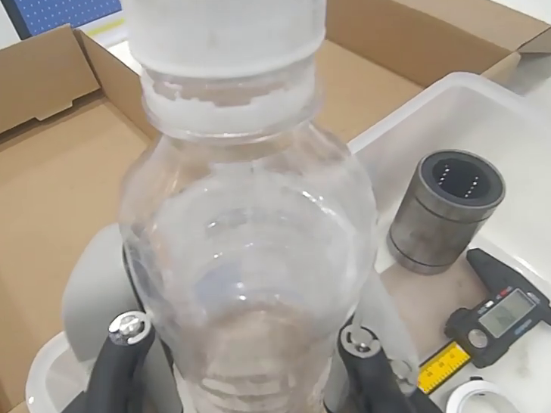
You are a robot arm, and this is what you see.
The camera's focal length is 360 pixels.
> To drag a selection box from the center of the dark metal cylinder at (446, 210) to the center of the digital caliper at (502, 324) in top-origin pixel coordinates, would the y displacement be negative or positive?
positive
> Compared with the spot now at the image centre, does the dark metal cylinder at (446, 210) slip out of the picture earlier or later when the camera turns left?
earlier
